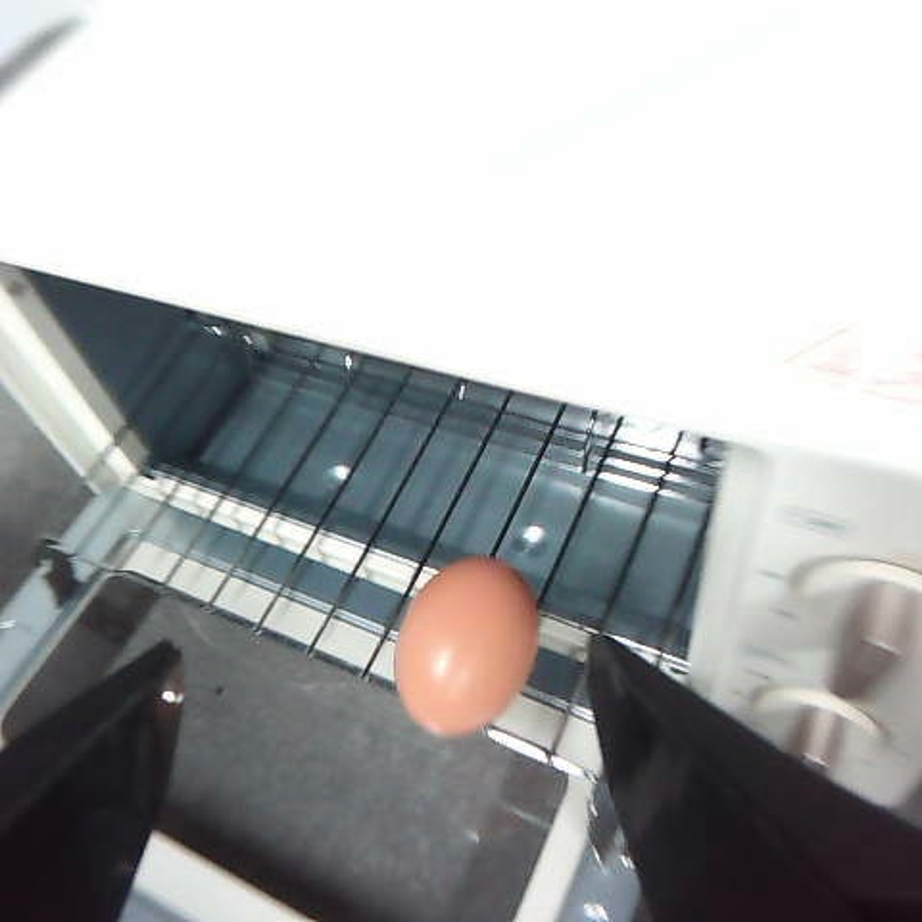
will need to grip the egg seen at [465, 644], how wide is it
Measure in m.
0.043m

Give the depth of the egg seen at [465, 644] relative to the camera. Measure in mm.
255mm

